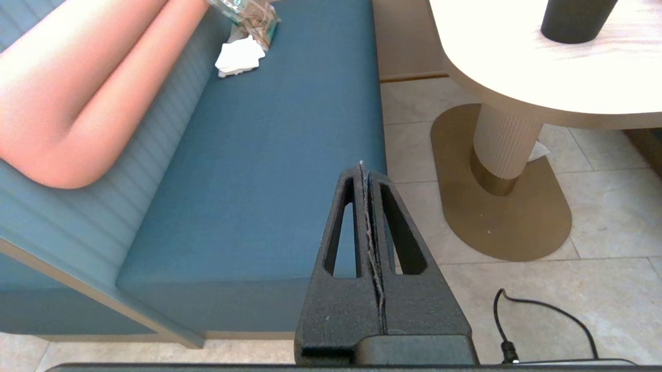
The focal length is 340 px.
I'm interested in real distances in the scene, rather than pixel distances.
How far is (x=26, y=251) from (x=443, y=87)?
1.524 meters

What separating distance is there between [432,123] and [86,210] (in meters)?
1.223

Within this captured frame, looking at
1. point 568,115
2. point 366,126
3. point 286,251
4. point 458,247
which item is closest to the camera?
point 568,115

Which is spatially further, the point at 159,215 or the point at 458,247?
the point at 458,247

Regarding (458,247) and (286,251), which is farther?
(458,247)

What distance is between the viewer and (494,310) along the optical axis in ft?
3.061

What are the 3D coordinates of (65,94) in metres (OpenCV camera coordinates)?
(-0.414, -0.149, 0.517)

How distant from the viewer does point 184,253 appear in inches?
24.62

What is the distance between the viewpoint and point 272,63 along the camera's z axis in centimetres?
99.9

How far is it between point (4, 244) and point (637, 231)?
1478 millimetres

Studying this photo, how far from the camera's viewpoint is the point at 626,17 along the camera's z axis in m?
0.434

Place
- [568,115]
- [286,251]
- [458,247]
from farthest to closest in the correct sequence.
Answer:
[458,247], [286,251], [568,115]

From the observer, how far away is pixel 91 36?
23.08 inches

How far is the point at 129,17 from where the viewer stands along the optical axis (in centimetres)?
66.3

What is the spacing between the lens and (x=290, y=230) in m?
0.621

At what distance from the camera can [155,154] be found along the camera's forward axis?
2.489 feet

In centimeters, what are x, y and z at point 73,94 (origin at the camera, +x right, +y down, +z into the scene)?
(-41.2, -15.3, 53.0)

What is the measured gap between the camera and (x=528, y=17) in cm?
46.4

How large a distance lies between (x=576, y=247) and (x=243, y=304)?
97.8 cm

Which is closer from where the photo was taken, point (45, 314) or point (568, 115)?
point (568, 115)

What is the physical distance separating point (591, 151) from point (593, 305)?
1.945 feet

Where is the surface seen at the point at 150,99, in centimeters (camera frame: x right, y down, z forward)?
(-37.7, -18.8, 69.1)

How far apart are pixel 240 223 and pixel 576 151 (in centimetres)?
122.7
